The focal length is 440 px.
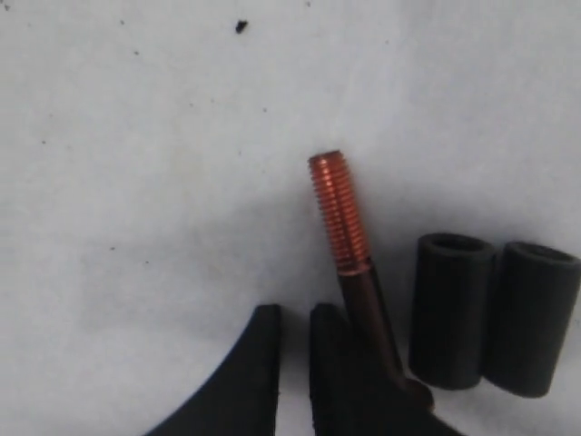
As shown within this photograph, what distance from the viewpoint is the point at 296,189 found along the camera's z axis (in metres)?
0.115

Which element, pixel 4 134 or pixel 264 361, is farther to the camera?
pixel 4 134

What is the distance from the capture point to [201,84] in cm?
10.8

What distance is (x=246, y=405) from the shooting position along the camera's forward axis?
68 millimetres

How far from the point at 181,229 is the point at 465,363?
0.077 m

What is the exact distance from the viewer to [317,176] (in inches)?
4.19

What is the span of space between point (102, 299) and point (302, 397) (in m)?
0.062

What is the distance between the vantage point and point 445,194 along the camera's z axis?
11.8cm

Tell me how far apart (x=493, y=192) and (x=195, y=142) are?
0.079 metres

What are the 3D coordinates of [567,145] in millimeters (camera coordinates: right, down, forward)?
(71, -14, 117)

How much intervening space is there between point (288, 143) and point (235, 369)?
0.056 m

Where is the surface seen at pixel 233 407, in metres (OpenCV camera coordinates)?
(-0.009, 0.032, 0.067)

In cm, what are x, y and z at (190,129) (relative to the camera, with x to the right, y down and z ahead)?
(-2.6, -1.7, 11.0)

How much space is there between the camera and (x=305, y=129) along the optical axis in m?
0.112

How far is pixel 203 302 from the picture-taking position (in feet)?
0.394

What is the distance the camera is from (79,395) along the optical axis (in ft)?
0.407

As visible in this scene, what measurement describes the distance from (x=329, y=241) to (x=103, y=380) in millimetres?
74

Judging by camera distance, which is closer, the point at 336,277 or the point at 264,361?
the point at 264,361

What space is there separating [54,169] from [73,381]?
5.9cm

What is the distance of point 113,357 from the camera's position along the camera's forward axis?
122 millimetres

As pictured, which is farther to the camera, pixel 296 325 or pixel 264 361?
pixel 296 325
